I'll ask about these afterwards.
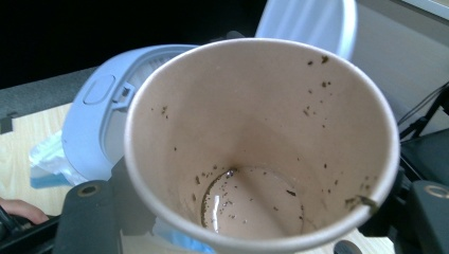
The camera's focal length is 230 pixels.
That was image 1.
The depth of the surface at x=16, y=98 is 1.4 m.
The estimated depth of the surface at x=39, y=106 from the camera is 1.4 m.
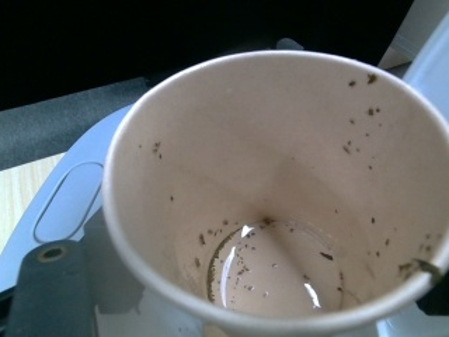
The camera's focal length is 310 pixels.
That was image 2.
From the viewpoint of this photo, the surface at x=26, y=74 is 1.2 m away.
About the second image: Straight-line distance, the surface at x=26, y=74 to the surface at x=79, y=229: 1.4 m.
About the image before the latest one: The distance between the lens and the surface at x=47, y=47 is 1.2 m.
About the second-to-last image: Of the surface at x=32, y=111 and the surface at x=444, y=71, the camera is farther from the surface at x=32, y=111.
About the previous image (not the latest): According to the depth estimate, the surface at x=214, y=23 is 1.6 m from the camera.
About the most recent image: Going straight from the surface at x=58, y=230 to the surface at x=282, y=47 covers 1.7 m.
